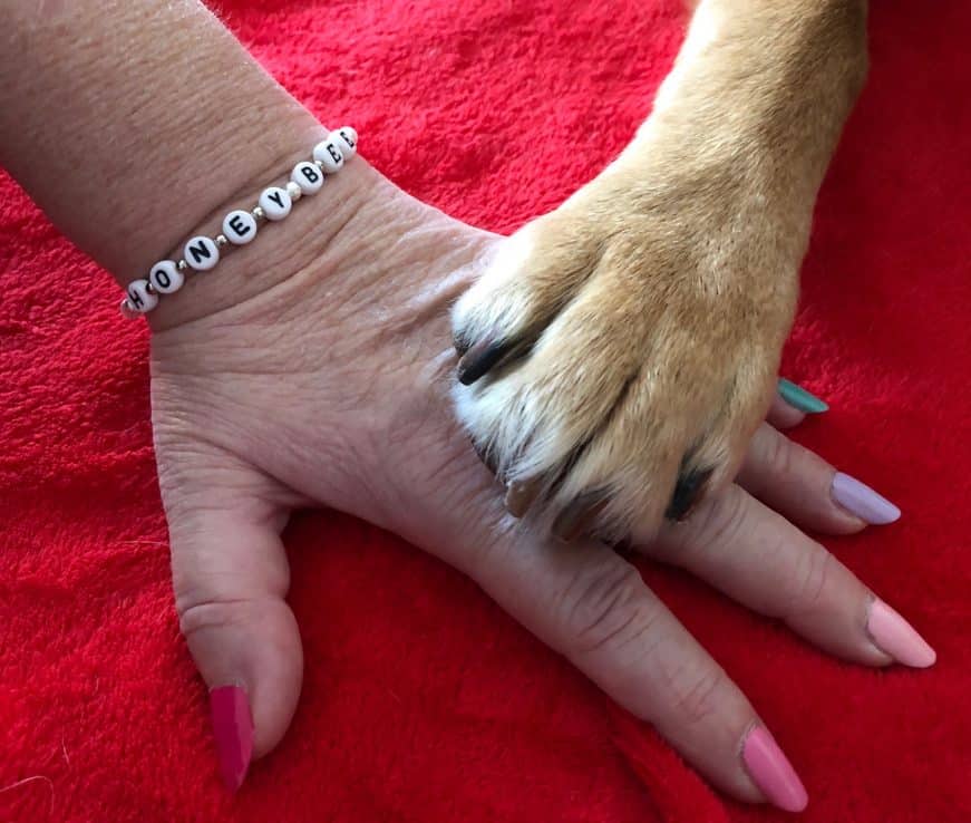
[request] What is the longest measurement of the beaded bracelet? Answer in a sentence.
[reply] I make the beaded bracelet about 6.0 cm.
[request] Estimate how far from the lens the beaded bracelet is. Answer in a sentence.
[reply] The depth is 29.5 cm.
